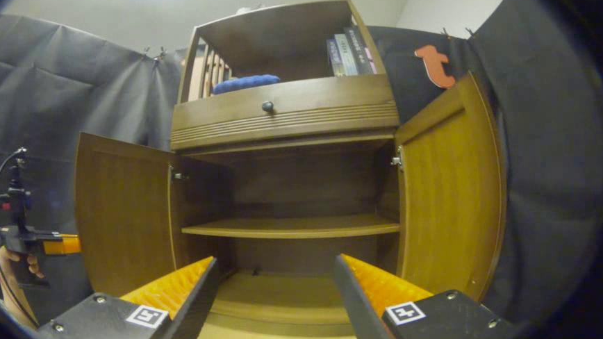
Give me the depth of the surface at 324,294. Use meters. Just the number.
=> 0.647
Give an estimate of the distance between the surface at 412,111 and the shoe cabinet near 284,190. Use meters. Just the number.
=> 0.668
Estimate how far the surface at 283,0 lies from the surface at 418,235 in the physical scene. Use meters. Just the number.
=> 2.310
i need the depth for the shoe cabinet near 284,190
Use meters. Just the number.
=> 0.872
